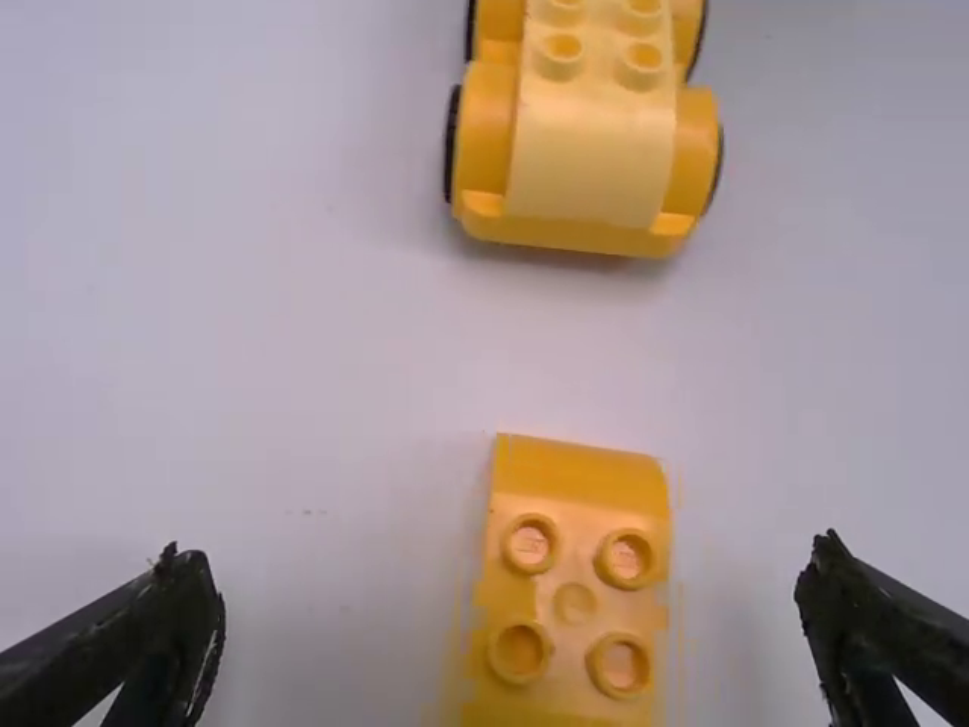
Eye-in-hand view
Prompt: State the distance between the gripper fingertips and the round-edged studded block at x=576, y=605. Answer in millimeters.
Response: 12 mm

